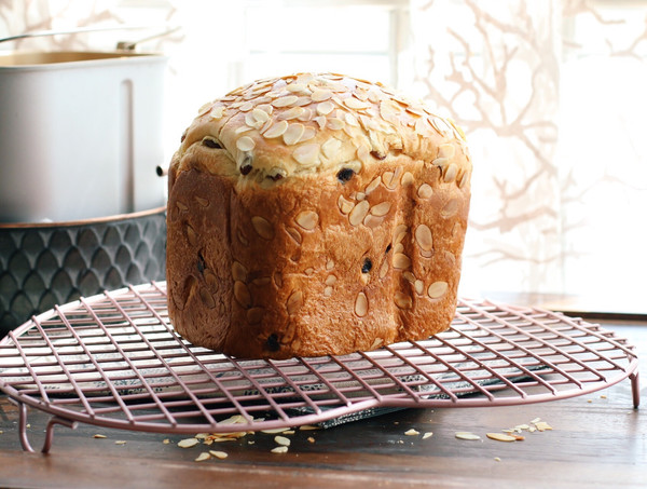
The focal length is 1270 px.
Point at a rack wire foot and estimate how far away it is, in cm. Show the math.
Pixel: (47, 429)
Edge pixels: (18, 426), (74, 429)
Size in the image = sqrt((74 - 18)^2 + (429 - 426)^2) = 56 px
Physical size ≈ 2.7 cm
Depth = focal length * physical size / size in the image = 1270 * 2.7 / 56 = 61.2 cm
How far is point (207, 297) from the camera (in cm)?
66.7
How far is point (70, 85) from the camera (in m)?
0.80
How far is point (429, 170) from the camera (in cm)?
67.5
